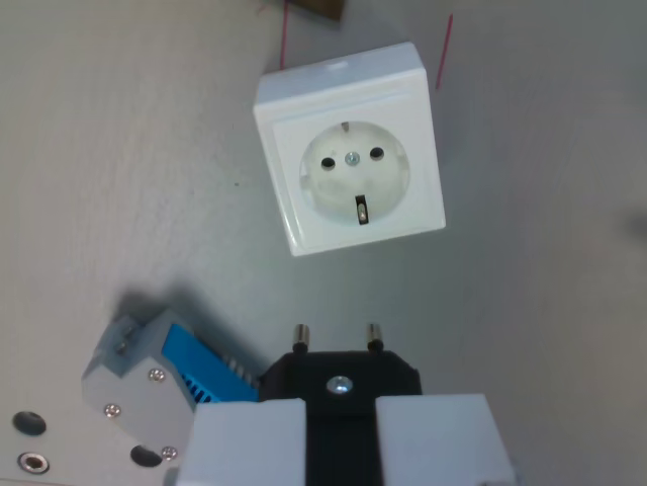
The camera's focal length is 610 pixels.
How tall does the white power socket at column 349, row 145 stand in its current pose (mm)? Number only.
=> 52
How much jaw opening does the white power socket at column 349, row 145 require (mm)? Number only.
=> 60
